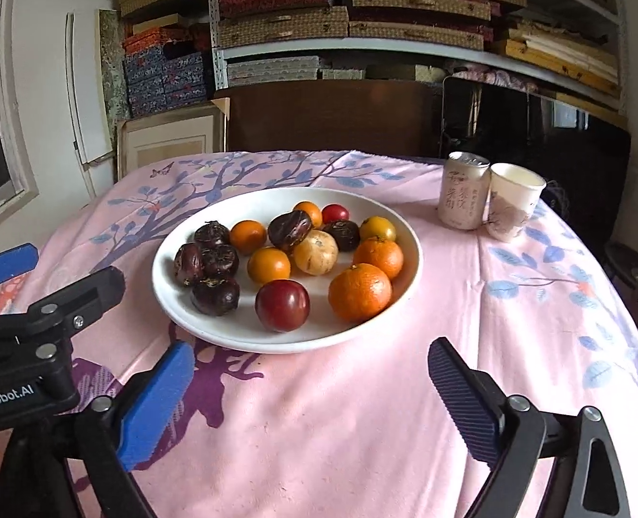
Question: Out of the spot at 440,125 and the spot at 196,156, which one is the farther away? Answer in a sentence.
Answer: That's the spot at 440,125.

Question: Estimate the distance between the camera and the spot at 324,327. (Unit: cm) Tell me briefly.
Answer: 22.8 centimeters, roughly.

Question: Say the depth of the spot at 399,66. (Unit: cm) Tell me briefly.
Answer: About 100.9 centimeters from the camera.

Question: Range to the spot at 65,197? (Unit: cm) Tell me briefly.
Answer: Depth: 100.0 centimeters.

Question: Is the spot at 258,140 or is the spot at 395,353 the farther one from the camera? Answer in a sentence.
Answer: The spot at 258,140 is deeper.

